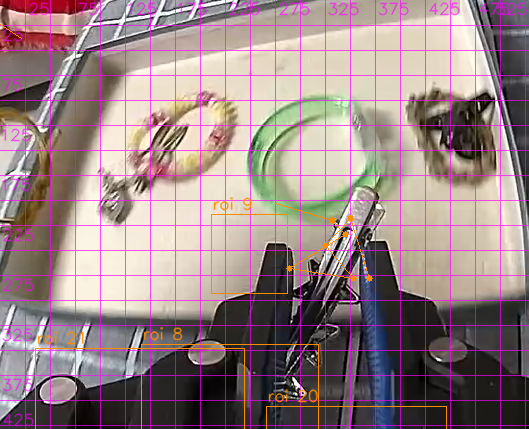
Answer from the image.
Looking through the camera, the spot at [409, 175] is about 25 cm away.
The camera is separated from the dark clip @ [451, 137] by 23 cm.
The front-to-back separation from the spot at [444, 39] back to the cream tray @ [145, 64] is 9 cm.
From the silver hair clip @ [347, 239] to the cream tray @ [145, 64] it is 29 cm.
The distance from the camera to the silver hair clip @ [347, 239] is 13 cm.
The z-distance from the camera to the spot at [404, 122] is 27 cm.
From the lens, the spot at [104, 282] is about 29 cm away.
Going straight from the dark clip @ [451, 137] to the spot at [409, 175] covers 3 cm.
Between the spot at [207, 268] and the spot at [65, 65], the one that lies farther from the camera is the spot at [65, 65].
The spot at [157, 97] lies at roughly 35 cm from the camera.
